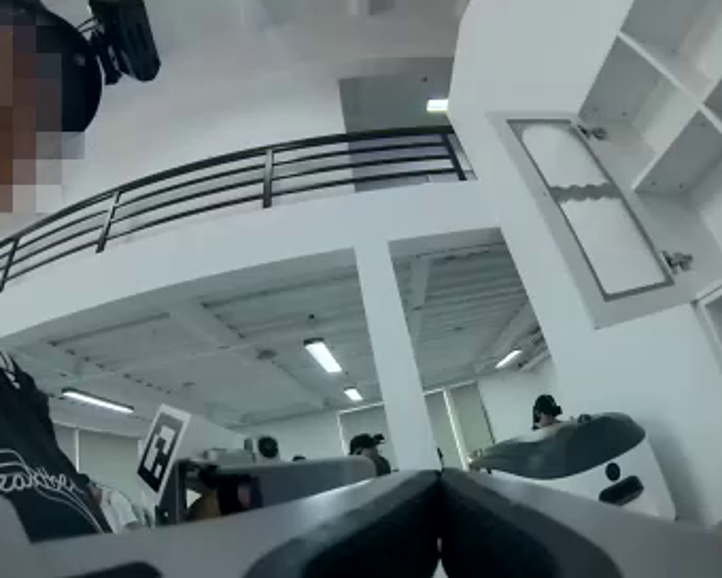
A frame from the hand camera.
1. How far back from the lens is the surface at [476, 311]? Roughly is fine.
3.59 meters
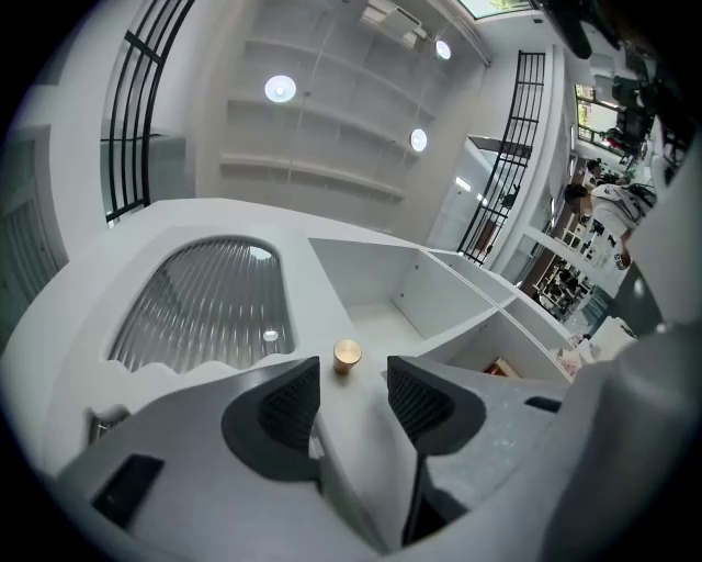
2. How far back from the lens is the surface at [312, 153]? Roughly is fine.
3.33 meters
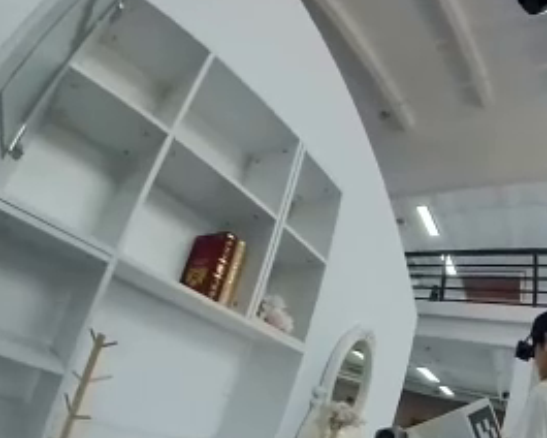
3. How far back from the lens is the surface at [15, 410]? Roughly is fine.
0.48 meters
